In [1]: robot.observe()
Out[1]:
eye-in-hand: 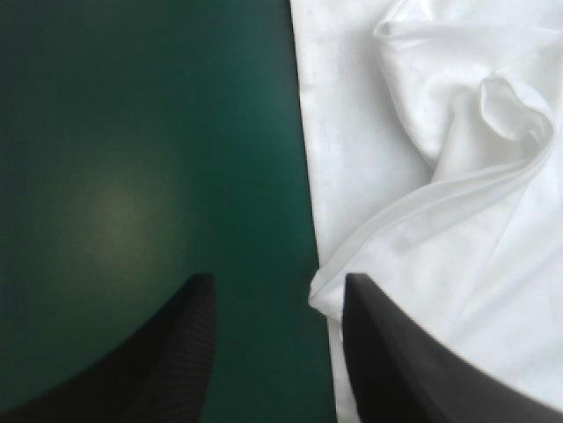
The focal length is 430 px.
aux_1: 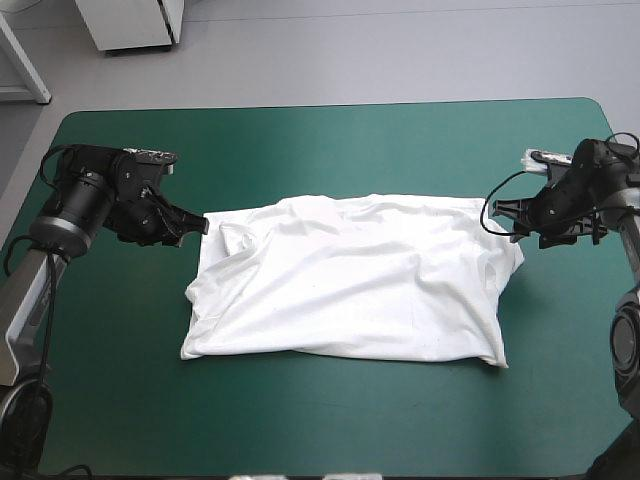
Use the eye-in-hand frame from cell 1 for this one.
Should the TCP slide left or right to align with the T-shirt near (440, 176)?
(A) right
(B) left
A
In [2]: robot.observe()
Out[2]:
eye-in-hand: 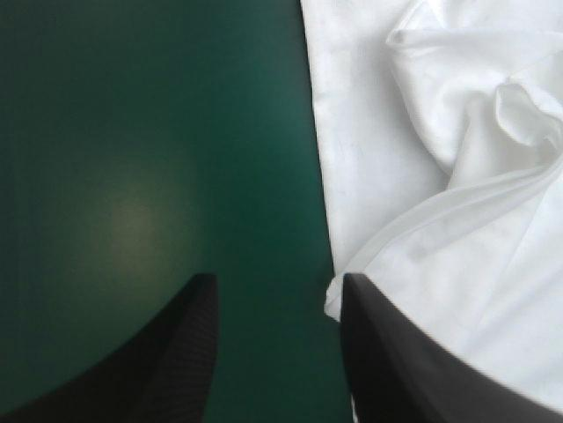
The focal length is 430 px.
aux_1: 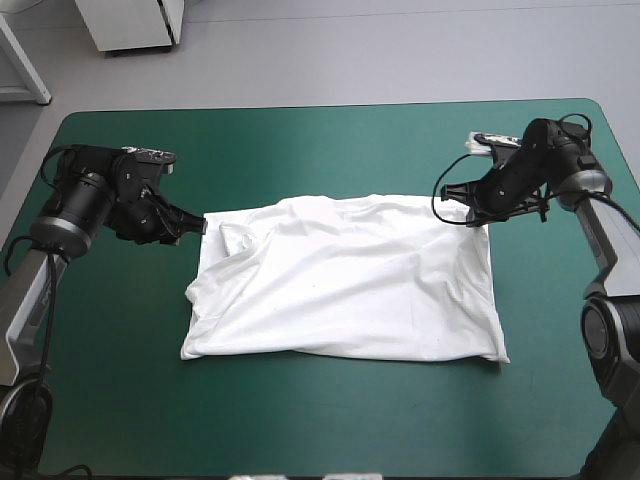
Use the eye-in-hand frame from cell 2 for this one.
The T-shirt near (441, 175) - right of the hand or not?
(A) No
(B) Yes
B
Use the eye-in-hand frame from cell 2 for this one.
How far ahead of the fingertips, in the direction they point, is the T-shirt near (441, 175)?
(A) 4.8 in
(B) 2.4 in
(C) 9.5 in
A
